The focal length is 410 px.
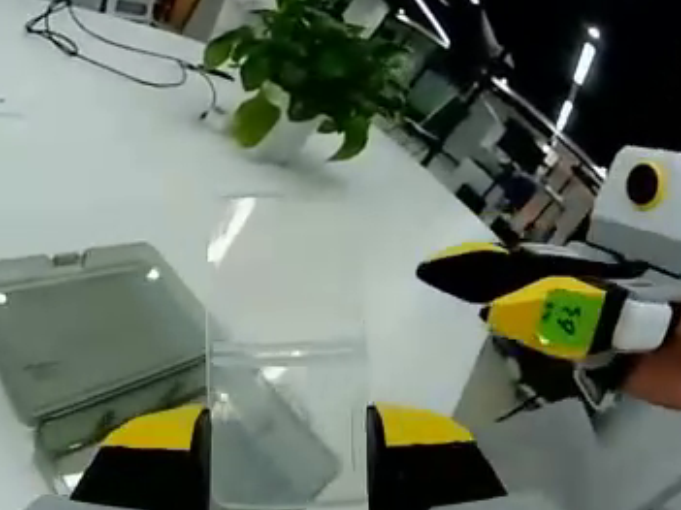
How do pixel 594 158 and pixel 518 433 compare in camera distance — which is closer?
pixel 518 433

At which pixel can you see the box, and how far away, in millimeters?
(70, 320), 221 millimeters

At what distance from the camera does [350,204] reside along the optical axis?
31.64 inches

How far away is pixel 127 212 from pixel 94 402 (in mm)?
239

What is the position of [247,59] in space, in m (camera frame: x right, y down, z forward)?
(-0.142, -0.312, 0.586)

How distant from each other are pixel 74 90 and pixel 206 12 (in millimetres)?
4352

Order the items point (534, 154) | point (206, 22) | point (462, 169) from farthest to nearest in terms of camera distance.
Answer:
point (462, 169) > point (534, 154) > point (206, 22)

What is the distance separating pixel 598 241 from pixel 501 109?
227.32 inches

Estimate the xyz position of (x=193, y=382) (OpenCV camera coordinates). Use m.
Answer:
(-0.100, 0.091, 0.262)

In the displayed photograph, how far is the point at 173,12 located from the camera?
365.7 cm

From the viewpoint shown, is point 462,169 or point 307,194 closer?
point 307,194

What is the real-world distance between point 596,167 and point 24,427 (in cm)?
609.9

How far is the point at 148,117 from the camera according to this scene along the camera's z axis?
548 millimetres

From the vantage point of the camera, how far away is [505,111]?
5.17 m

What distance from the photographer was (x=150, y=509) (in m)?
0.06

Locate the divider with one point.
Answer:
(286, 348)

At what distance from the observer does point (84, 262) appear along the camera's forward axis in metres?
0.26

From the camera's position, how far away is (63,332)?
8.29 inches

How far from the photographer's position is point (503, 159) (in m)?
5.09
